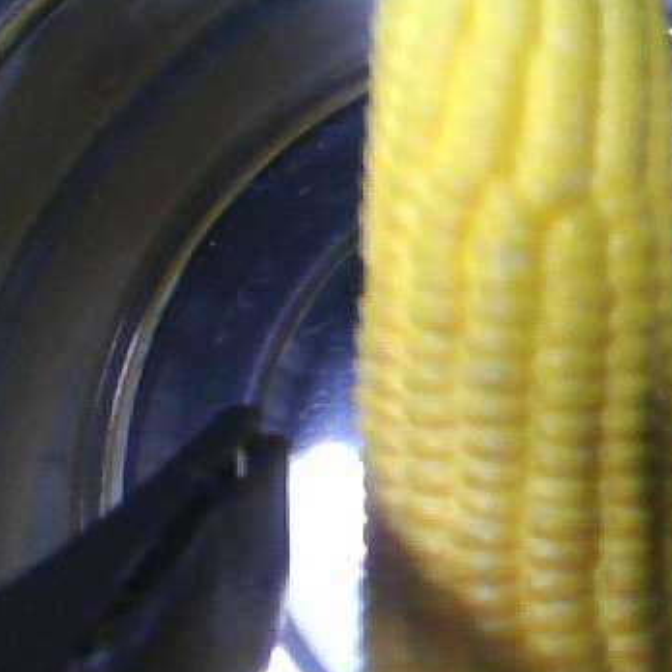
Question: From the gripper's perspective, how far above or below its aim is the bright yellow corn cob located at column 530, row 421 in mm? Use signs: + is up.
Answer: 13

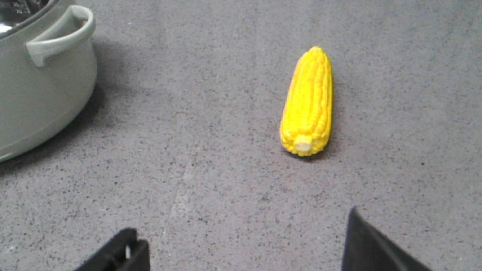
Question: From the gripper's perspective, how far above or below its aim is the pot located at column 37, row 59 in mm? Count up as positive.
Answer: 17

